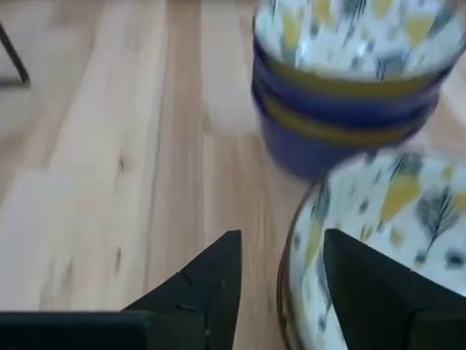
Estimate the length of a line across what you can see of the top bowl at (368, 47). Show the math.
Real size ≈ 10.7 cm
Edge pixels: (262, 48), (465, 48)
Size in pixels = 465 - 262 = 203 px
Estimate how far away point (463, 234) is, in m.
0.152
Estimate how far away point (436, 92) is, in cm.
18.5
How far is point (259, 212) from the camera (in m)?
0.218
